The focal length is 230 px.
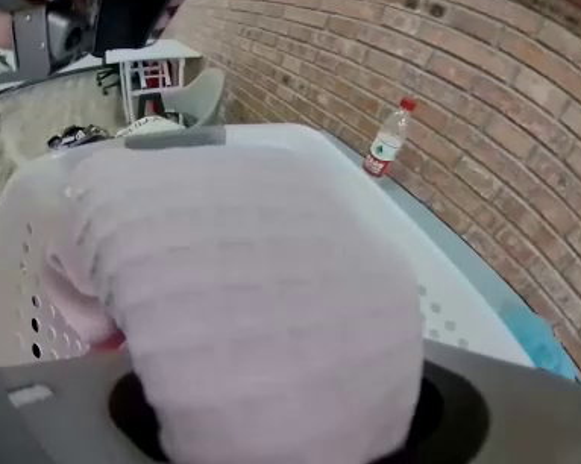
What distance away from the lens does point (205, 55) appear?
1212 mm

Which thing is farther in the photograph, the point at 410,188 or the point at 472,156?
the point at 410,188

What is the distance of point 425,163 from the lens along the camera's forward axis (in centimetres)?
53.5

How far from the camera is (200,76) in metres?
0.948

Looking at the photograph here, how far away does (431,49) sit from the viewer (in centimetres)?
39.4

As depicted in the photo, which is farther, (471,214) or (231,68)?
(231,68)

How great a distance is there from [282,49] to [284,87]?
15.2 centimetres

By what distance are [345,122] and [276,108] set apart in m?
0.370

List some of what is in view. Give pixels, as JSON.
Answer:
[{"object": "pink garment", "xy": [257, 319]}]

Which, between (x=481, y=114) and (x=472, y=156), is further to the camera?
(x=472, y=156)

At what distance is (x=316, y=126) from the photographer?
30.62 inches

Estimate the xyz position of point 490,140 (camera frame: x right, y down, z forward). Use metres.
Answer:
(0.448, -0.197, 0.389)

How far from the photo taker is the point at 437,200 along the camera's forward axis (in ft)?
1.793

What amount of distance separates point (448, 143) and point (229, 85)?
1150mm

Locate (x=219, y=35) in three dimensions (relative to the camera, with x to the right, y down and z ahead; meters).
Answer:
(-0.415, -1.118, 1.018)

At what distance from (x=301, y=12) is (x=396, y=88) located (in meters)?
0.472

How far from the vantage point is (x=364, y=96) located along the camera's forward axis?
588 millimetres

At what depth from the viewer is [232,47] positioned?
0.964 metres
